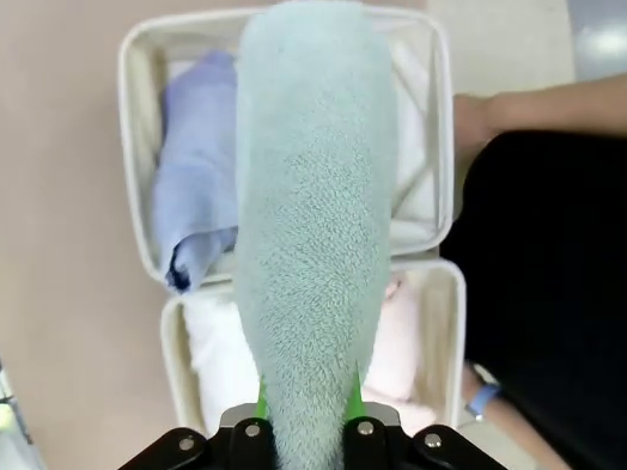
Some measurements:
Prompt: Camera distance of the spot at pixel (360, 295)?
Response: 12.6 centimetres

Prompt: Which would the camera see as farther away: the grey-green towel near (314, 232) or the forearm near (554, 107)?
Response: The forearm

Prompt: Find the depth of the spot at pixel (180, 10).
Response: 42.2 centimetres

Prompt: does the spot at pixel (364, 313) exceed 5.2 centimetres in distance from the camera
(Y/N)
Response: Y

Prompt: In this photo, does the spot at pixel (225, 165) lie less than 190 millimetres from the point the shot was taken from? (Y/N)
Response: N

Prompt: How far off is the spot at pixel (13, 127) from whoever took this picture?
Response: 41.3 centimetres

